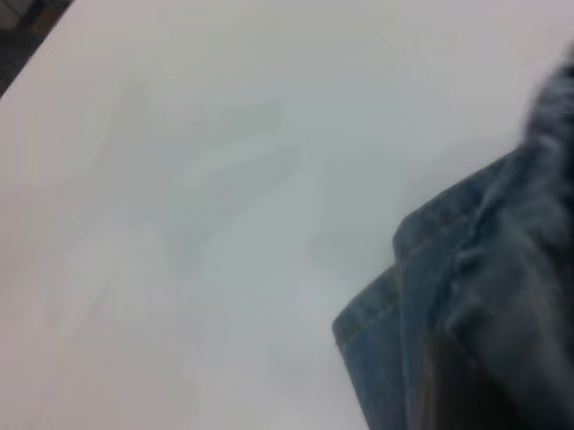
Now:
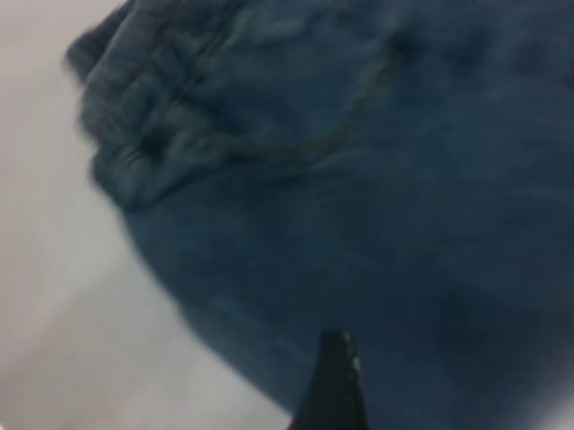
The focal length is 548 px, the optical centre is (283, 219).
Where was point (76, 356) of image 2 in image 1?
out of view
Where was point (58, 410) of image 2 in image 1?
out of view
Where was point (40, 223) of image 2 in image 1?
[176, 350]
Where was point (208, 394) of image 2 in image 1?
out of view
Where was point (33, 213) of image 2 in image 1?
[172, 337]
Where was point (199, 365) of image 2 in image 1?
out of view
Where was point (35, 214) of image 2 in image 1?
[174, 339]
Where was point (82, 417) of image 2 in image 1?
out of view
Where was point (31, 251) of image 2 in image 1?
[156, 380]
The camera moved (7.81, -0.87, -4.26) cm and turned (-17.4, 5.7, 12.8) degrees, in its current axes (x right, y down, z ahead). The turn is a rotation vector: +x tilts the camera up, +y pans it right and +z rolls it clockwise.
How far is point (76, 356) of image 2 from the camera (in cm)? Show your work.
Same point in image 1: out of view, so can't triangulate
Estimated depth ≈ 37.2 cm
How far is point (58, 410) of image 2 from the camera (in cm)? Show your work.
Same point in image 1: out of view, so can't triangulate
Estimated depth ≈ 38.1 cm
